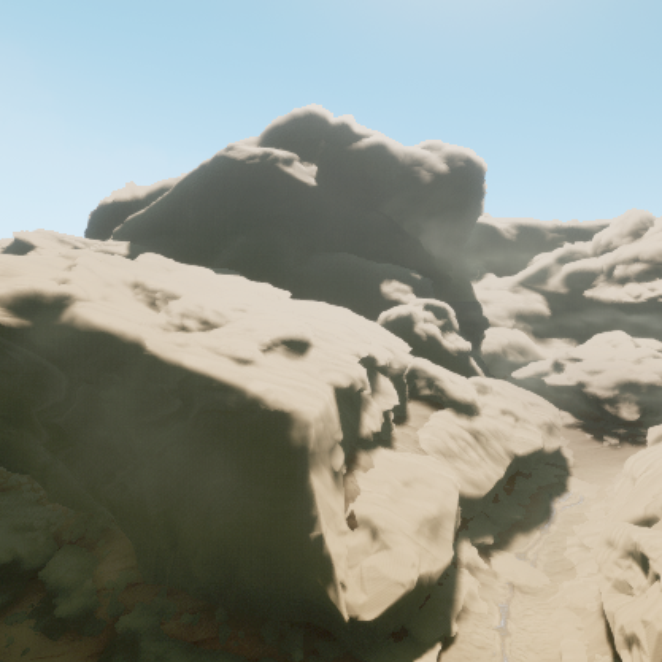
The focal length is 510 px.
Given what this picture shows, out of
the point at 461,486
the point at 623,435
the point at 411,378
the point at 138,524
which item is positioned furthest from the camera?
the point at 623,435

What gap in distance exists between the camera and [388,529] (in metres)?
21.7

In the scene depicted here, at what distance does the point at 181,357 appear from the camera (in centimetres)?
2371

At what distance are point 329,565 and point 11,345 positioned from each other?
18.3 metres

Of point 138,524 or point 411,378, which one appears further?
point 411,378

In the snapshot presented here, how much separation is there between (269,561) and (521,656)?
10813 mm

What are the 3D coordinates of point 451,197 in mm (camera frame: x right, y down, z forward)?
(16433, -18413, 69977)

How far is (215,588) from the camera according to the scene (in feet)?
60.1

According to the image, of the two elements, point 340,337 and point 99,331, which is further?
point 340,337

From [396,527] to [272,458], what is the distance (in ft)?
20.0

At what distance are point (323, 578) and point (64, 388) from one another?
15258 millimetres

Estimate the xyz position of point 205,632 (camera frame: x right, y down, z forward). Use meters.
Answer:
(-4.76, 11.34, 19.24)

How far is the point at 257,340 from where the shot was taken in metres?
26.9

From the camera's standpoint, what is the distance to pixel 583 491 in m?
34.9

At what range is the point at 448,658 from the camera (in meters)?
19.7

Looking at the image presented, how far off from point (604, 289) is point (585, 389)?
34716mm

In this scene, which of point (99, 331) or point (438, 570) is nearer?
point (438, 570)

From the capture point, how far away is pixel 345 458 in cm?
2463

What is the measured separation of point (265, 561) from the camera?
18.9m

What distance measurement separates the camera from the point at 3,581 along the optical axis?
24869mm

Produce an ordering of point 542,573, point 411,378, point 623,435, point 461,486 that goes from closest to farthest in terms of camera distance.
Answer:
1. point 542,573
2. point 461,486
3. point 411,378
4. point 623,435

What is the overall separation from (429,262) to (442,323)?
2177 cm

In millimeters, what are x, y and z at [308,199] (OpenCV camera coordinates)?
(-2858, -16387, 62441)
